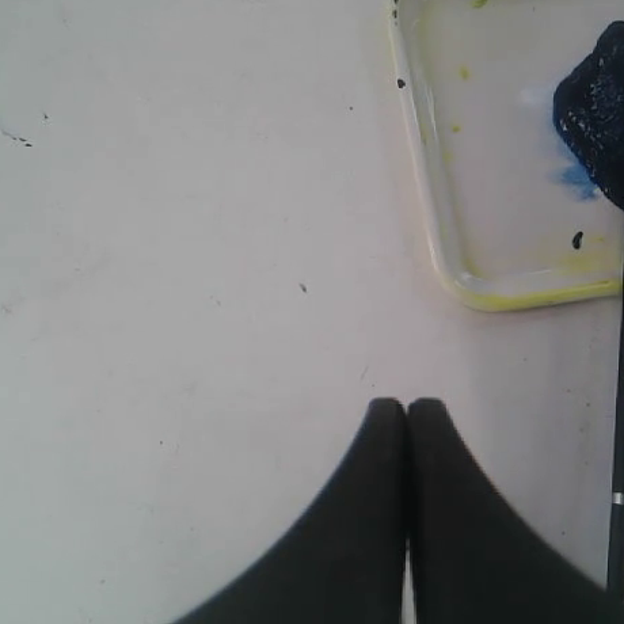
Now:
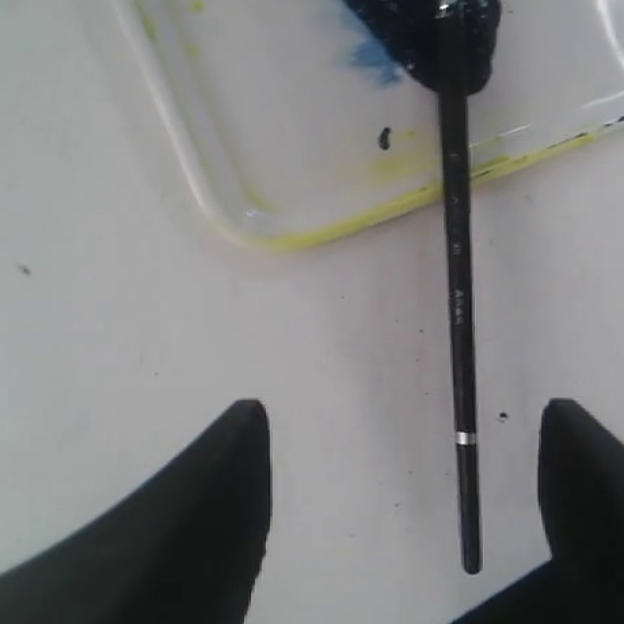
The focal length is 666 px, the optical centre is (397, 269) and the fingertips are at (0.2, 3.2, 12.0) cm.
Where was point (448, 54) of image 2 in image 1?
out of view
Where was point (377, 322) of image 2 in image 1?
[551, 386]
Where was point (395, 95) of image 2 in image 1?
[591, 208]
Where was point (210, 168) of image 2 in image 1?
[444, 238]
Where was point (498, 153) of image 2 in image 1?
out of view
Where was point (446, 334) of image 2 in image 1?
[611, 407]
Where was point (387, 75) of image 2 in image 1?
[586, 192]
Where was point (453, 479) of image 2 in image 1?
[605, 539]
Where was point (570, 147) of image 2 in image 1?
out of view
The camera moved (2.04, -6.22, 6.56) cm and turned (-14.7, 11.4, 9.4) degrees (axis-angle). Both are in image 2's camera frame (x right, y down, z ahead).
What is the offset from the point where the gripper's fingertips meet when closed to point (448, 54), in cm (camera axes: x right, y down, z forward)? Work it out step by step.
Same point in image 1: out of view, so can't triangulate
Estimated depth ≈ 29.4 cm
Right of the camera = (x - centre x) * depth / focal length = (448 - 397) * 29.4 / 666 = 2.3 cm
Down from the camera = (y - centre y) * depth / focal length = (54 - 269) * 29.4 / 666 = -9.5 cm
Offset = (right, down, depth) - fingertips = (2.3, -9.5, 29.4) - (0.2, 3.2, 12.0) = (2.1, -12.7, 17.4) cm
Between the fingers? no
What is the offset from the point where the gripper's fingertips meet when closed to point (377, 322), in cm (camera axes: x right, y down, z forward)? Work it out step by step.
Same point in image 1: (551, 386)
Lens distortion: small
With the camera's turn undone = (551, 386) rotated by (14.7, -11.4, -9.4) degrees = (418, 198)
Disparity in y = 198 - 322 = -124 px
Pixels from centre = 198 - 269 = -71 px
Depth = (focal length * move down - pixels from centre * move ahead) / disparity = (666 * (-6.22) - (-71) * 6.56) / (-124) = (-4142.52 - (-465.76)) / (-124) = -3676.76 / (-124) = 29.7 cm
Right of the camera = (x - centre x) * depth / focal length = (377 - 397) * 29.7 / 666 = -0.9 cm
Down from the camera = (y - centre y) * depth / focal length = (322 - 269) * 29.7 / 666 = 2.4 cm
Offset = (right, down, depth) - fingertips = (-0.9, 2.4, 29.7) - (0.2, 3.2, 12.0) = (-1.1, -0.8, 17.7) cm
Between the fingers? no
